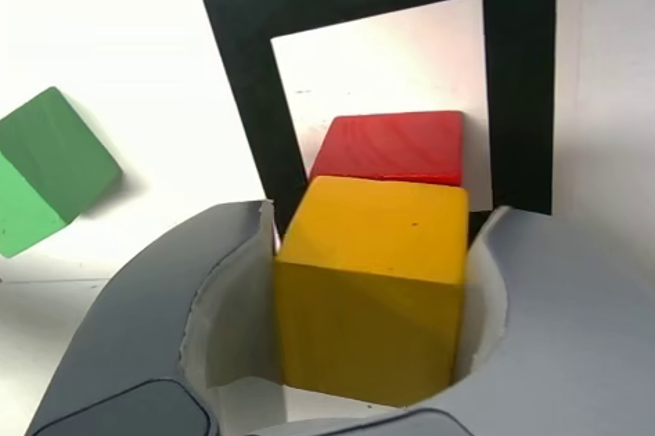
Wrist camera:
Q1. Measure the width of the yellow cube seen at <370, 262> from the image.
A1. about 37 millimetres

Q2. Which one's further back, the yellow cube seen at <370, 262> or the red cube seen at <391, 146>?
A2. the red cube

